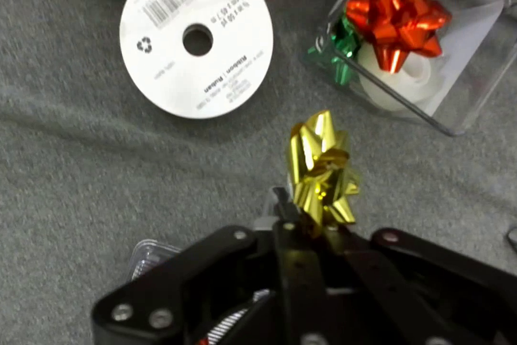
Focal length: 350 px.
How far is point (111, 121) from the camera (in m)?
0.251
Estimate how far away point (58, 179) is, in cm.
25.3
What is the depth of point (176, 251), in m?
0.270
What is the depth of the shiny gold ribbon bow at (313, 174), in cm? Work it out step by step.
Physical size ~ 2.3 cm
Opposite edges: (290, 181), (348, 166)
Size in pixels = sqrt((348 - 290)**2 + (181 - 166)**2) = 60 px
Depth = focal length * physical size / size in pixels = 350 * 2.3 / 60 = 13.4 cm
